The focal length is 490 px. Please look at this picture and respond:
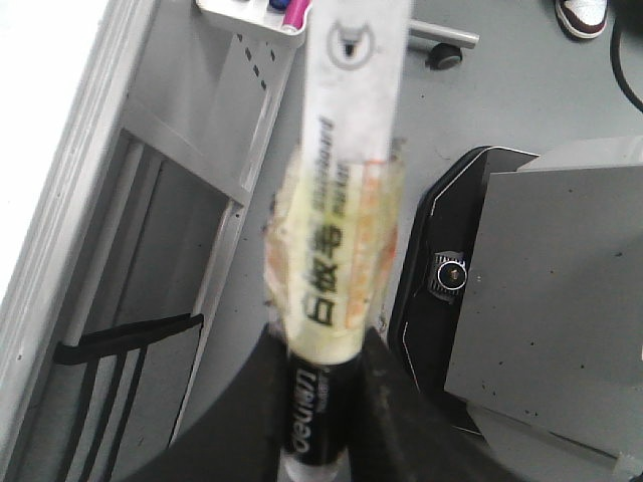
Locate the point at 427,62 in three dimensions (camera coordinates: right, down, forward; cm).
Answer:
(22.8, -34.3, 107.8)

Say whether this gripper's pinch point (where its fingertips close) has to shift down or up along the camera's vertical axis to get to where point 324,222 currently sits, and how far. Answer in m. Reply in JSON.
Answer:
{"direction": "up", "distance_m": 0.033}

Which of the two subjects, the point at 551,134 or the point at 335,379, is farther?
the point at 551,134

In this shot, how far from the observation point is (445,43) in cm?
104.1

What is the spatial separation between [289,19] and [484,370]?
0.55 m

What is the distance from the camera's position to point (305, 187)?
0.08 m

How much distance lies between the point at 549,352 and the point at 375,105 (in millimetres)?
592

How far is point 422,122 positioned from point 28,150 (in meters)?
0.94

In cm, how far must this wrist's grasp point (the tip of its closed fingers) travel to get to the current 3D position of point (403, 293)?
84.5

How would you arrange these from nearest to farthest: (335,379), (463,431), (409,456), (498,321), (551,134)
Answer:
(409,456), (335,379), (498,321), (463,431), (551,134)

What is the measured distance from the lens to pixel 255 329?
101.2 centimetres

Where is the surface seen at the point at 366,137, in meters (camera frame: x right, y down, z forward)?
(0.007, -0.013, 0.078)

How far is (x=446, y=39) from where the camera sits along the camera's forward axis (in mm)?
1009

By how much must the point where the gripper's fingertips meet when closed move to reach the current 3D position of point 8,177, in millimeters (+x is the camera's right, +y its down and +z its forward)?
(-124, -50, 82)

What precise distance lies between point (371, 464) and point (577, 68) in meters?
1.17

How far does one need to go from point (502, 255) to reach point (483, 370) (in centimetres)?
16.7

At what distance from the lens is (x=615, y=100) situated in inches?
41.19

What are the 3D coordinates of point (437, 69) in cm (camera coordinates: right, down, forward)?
(24.9, -32.6, 107.4)

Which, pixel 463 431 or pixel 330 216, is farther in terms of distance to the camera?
pixel 463 431

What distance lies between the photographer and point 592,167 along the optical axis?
1.975 feet

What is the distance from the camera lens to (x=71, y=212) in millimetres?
214

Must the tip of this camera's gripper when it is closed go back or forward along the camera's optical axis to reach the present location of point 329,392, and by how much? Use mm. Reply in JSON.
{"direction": "back", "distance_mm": 21}

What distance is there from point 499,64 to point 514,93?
7.2 centimetres

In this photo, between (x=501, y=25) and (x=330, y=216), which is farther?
(x=501, y=25)

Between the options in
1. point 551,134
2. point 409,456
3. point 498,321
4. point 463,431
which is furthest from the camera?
point 551,134

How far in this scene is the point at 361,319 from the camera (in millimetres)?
94

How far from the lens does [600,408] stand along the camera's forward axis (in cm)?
48.8
